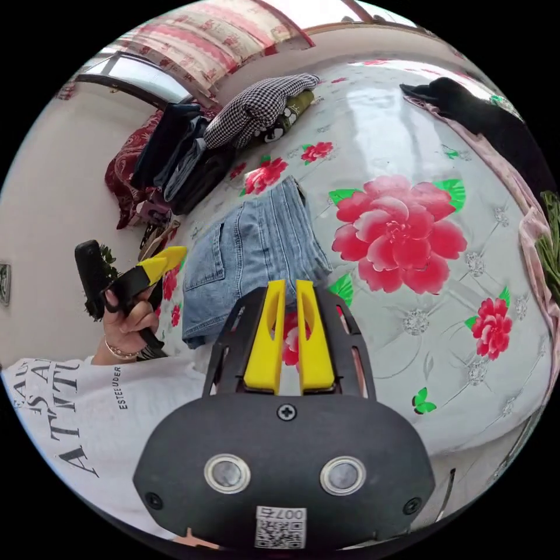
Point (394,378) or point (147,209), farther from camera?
point (147,209)

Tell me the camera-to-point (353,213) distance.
220 millimetres

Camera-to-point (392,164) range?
192 millimetres

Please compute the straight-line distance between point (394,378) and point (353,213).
230 millimetres

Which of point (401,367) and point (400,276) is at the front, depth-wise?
point (401,367)

